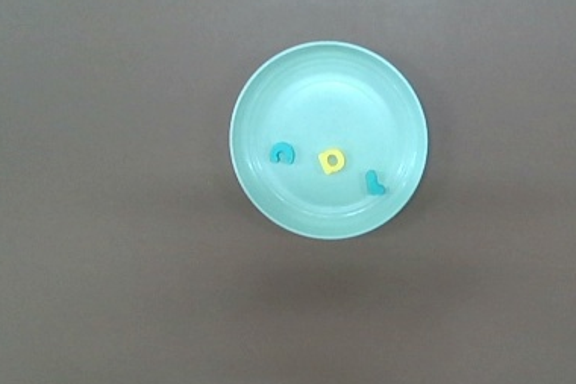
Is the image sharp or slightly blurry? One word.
Blurry
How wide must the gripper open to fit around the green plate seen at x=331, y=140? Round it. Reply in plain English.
Somewhere near 8 inches.
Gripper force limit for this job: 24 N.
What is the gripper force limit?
24 N
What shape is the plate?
The plate is round.
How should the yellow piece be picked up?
Pinch it gently by its outer edges.
